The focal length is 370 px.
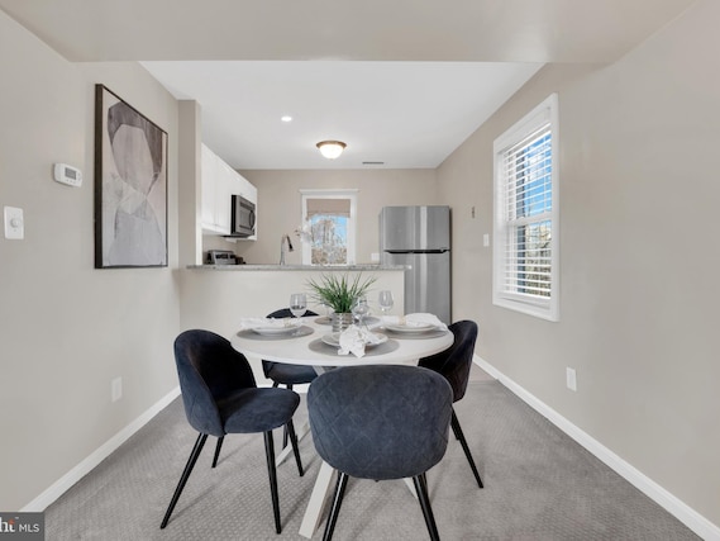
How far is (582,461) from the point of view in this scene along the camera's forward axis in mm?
1929

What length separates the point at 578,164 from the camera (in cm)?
215

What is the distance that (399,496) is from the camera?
5.43ft

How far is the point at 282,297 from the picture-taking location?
2956mm

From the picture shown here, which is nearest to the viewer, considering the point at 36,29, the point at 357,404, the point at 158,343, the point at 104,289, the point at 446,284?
the point at 357,404

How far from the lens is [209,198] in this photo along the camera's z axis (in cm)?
336

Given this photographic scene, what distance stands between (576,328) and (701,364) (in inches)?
29.3

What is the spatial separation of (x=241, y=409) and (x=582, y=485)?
162 cm

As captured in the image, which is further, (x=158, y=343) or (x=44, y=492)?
(x=158, y=343)

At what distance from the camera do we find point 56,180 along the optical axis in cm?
167

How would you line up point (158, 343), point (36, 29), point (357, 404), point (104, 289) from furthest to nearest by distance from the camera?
point (158, 343), point (104, 289), point (36, 29), point (357, 404)

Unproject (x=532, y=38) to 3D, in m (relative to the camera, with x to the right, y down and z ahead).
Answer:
(0.74, -1.00, 1.58)

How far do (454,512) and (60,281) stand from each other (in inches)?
80.8

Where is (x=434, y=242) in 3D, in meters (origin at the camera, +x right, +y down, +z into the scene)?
(0.91, -0.34, 4.48)

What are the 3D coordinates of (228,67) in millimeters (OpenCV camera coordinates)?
(-863, -1327, 2408)

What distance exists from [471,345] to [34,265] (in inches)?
76.9

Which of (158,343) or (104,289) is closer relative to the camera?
(104,289)

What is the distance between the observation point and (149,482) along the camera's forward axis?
177 centimetres

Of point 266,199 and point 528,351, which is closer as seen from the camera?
point 528,351

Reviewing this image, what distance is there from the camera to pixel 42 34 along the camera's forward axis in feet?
5.03

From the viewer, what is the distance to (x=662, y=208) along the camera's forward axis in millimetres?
1596

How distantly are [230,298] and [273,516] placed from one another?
1.76 metres

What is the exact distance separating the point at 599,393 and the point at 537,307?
792mm
